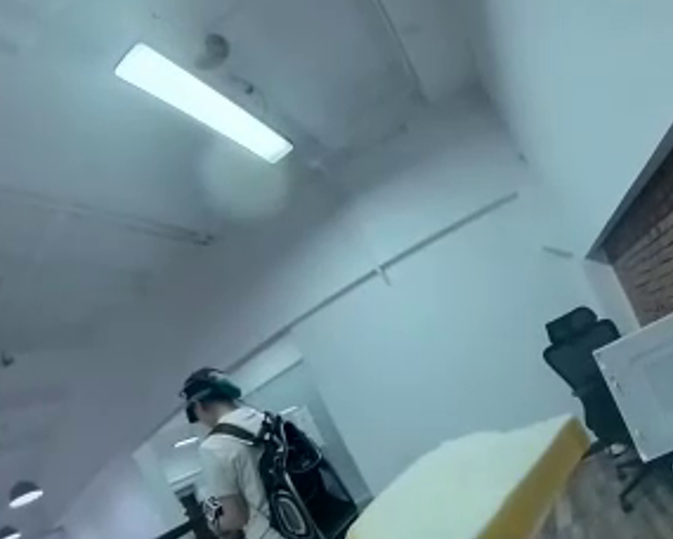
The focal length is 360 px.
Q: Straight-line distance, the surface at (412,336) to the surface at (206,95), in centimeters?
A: 212.2 cm.
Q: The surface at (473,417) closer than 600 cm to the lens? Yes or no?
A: Yes.
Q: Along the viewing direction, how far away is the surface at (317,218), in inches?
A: 136.5 in.
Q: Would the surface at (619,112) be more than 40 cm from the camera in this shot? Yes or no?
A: Yes.
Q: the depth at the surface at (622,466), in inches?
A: 56.8 in.
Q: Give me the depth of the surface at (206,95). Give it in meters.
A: 2.003 m.
